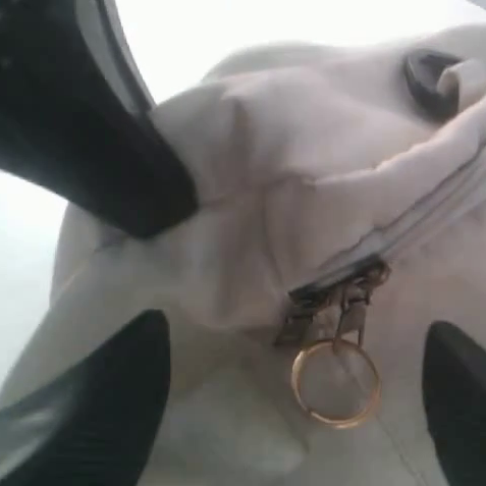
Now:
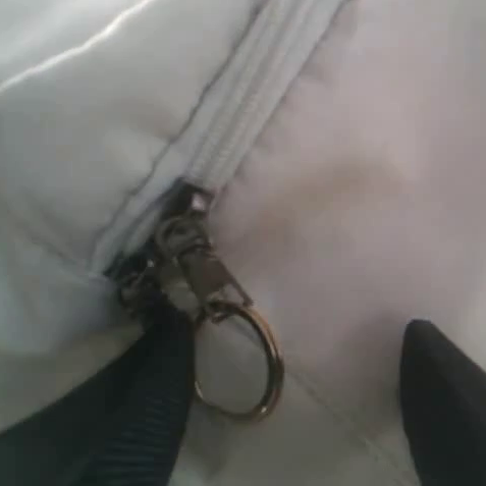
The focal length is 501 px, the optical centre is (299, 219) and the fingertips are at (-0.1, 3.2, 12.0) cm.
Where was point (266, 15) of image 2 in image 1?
[465, 173]
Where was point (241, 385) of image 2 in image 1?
[333, 402]
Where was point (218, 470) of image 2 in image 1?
[308, 452]
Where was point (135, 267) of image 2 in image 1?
[311, 297]
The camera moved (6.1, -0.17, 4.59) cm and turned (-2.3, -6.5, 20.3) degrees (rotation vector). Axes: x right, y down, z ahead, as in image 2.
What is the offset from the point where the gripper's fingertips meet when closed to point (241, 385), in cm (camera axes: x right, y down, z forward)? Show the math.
Match in image 1: (333, 402)
Lens distortion: small
With the camera's turn undone = (333, 402) rotated by (2.3, 6.5, -20.3) degrees = (448, 350)
Disparity in x = 448 - 241 = 207 px
Pixels from centre = 448 - 299 = 149 px
Depth = (focal length * move right - pixels from centre * move ahead) / disparity = (501 * 6.1 - 149 * 4.59) / 207 = (3056.1 - 683.91) / 207 = 2372.19 / 207 = 11.5 cm
Right of the camera = (x - centre x) * depth / focal length = (241 - 299) * 11.5 / 501 = -1.3 cm
Down from the camera = (y - centre y) * depth / focal length = (385 - 219) * 11.5 / 501 = 3.8 cm
From the fingertips = (right, down, depth) - fingertips = (-1.3, 3.8, 11.5) - (-0.1, 3.2, 12.0) = (-1.2, 0.6, -0.5) cm
Between the fingers? yes
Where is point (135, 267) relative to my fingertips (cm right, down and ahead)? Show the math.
Match in image 1: (311, 297)
Lens distortion: small
With the camera's turn undone = (311, 297) rotated by (2.3, 6.5, -20.3) degrees = (390, 259)
Disparity in x = 390 - 135 = 255 px
Pixels from centre = 390 - 299 = 91 px
Depth = (focal length * move right - pixels from centre * move ahead) / disparity = (501 * 6.1 - 91 * 4.59) / 255 = (3056.1 - 417.69) / 255 = 2638.41 / 255 = 10.3 cm
Right of the camera = (x - centre x) * depth / focal length = (135 - 299) * 10.3 / 501 = -3.4 cm
Down from the camera = (y - centre y) * depth / focal length = (267 - 219) * 10.3 / 501 = 1.0 cm
From the fingertips = (right, down, depth) - fingertips = (-3.4, 1.0, 10.3) - (-0.1, 3.2, 12.0) = (-3.3, -2.2, -1.7) cm
Between the fingers? no
